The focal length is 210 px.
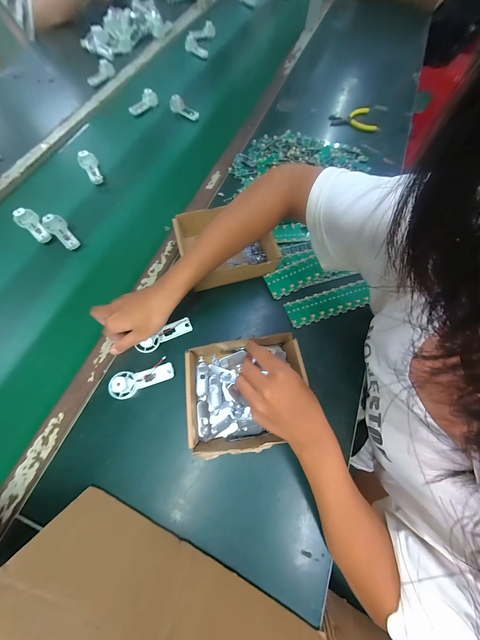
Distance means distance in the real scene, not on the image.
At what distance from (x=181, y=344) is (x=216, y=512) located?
0.243m

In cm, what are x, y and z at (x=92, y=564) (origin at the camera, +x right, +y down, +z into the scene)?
(-15.0, 24.8, 21.4)

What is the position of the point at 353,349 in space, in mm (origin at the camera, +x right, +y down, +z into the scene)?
(214, 56, 398)

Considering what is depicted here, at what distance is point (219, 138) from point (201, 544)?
4.628 feet

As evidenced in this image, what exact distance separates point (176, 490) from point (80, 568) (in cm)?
10.9

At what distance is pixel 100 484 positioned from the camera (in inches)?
11.34

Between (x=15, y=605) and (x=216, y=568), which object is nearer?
(x=15, y=605)

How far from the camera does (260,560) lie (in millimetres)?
270

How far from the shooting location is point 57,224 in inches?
16.99

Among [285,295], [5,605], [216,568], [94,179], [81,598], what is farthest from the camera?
[94,179]

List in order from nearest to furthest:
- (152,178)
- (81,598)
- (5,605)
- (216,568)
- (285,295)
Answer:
(5,605), (81,598), (216,568), (285,295), (152,178)

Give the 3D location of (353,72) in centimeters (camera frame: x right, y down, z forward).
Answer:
(39.6, -86.3, 73.5)

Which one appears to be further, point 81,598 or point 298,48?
point 298,48

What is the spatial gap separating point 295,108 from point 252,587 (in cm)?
101.0

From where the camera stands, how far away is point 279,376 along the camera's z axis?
0.794 ft

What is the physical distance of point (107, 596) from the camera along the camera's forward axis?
0.198 m

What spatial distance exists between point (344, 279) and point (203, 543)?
1.543ft

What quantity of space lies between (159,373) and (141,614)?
0.239 metres

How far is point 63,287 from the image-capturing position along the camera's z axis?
599mm

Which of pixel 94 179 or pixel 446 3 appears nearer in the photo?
pixel 94 179

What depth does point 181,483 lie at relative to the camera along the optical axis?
0.967ft

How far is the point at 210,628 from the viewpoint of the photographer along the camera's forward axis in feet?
0.686

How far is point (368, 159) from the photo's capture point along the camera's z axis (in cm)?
53.2
